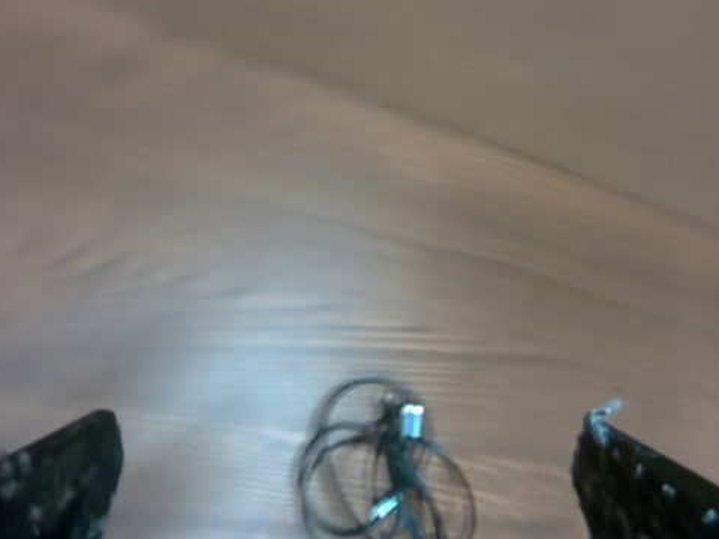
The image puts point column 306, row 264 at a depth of 47.8 cm.
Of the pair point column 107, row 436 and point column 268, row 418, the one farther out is point column 268, row 418.
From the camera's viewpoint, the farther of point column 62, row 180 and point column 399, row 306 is point column 399, row 306.
